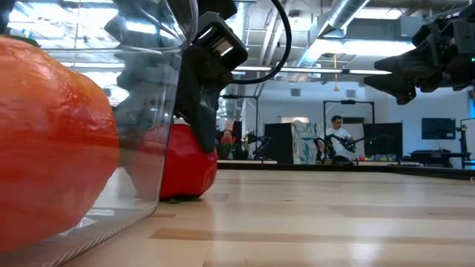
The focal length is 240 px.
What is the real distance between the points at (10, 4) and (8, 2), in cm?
0.3
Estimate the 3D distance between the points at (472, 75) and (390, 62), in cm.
11.9
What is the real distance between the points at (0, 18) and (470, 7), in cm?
74.7
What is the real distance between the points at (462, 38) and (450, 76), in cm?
8.1
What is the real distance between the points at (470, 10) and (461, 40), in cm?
14.3
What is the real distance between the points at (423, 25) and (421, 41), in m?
0.03
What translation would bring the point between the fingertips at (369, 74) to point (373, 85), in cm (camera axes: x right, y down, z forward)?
2.1, 1.5, 2.3
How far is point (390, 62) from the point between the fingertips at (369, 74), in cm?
4.3
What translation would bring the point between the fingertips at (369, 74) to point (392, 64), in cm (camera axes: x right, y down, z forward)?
1.3, -0.6, -4.1
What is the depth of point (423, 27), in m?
0.41
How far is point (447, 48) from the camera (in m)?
0.34
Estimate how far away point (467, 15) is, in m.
0.40
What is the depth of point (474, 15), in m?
0.39
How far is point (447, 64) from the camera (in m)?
0.33
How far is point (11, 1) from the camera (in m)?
0.38
